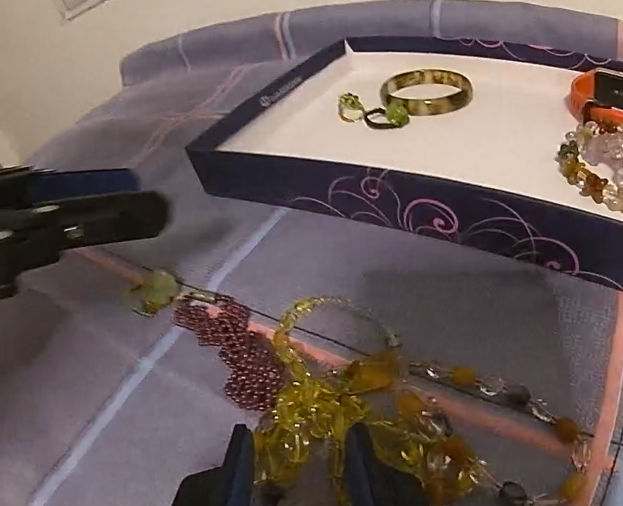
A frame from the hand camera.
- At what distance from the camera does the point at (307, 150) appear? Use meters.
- 0.263 metres
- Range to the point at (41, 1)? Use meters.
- 0.635 metres
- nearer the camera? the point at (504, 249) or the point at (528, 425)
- the point at (528, 425)
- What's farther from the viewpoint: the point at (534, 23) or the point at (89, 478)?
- the point at (534, 23)
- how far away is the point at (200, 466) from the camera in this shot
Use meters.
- 0.128 metres
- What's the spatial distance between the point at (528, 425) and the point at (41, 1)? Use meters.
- 0.950 metres
